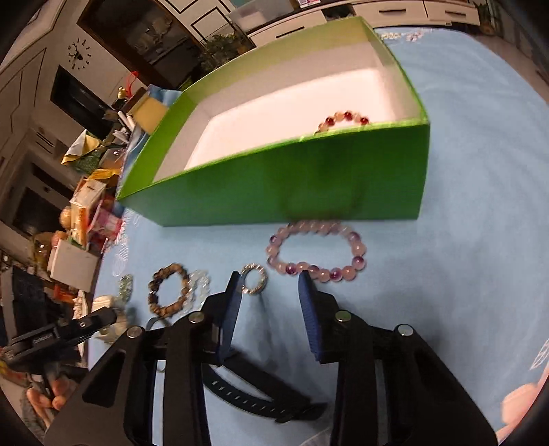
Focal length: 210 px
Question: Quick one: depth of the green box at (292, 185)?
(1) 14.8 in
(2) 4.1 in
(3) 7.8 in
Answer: 2

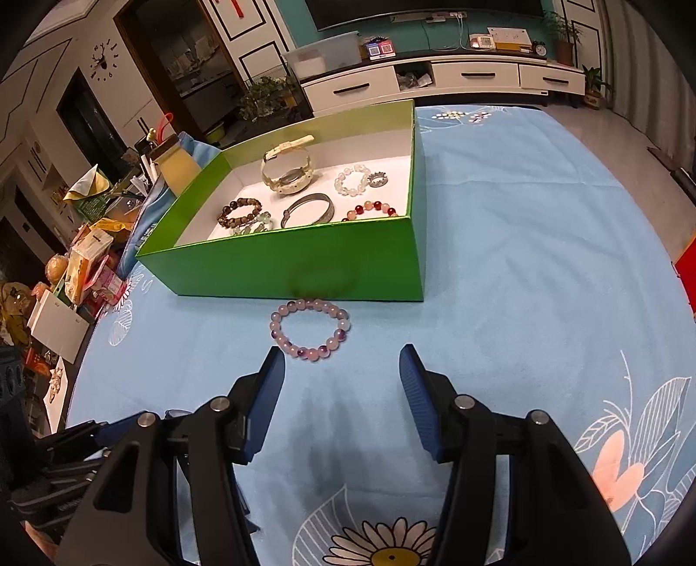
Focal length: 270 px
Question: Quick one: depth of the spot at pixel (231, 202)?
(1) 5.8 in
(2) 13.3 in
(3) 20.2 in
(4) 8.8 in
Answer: 2

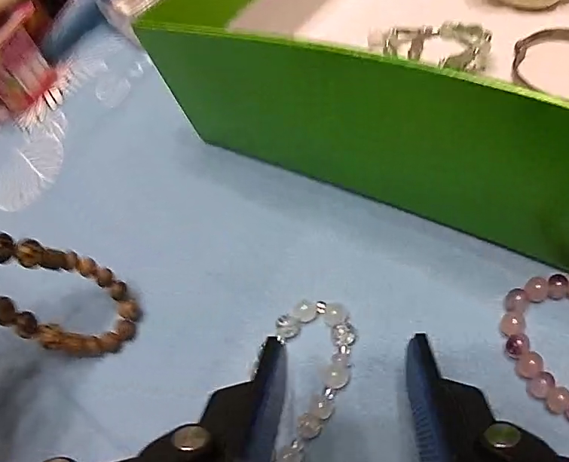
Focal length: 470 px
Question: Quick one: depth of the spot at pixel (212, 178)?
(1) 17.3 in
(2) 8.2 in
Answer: 2

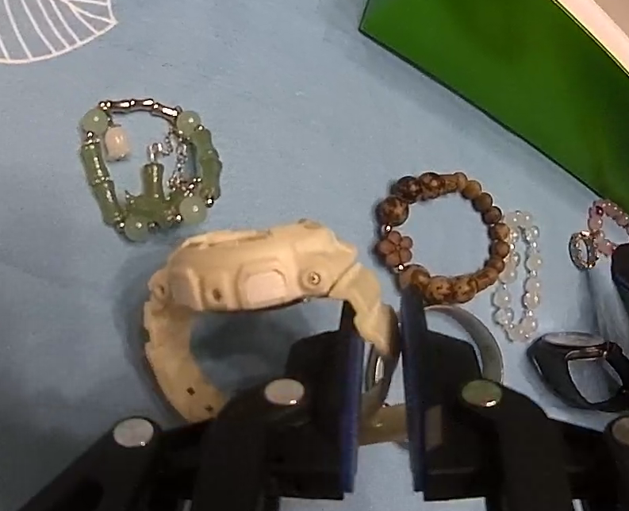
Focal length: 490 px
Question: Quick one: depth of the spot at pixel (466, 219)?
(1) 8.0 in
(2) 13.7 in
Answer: 1

